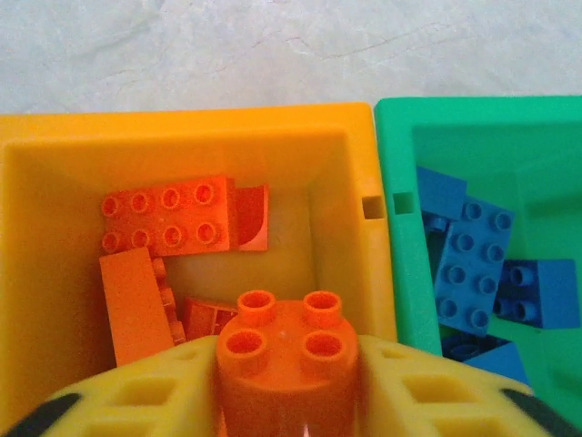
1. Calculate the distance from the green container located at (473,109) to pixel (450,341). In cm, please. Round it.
about 12 centimeters
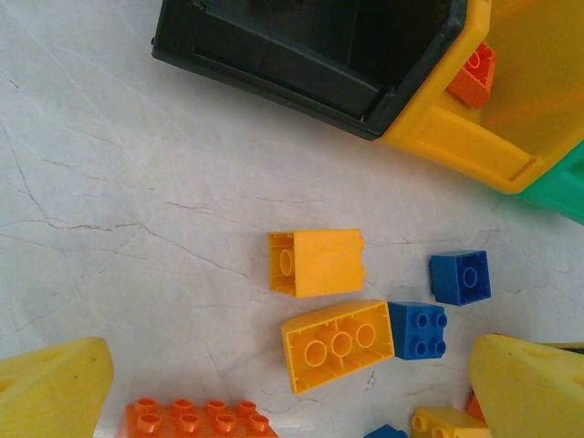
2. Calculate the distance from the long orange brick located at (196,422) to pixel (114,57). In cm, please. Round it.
about 17 centimeters
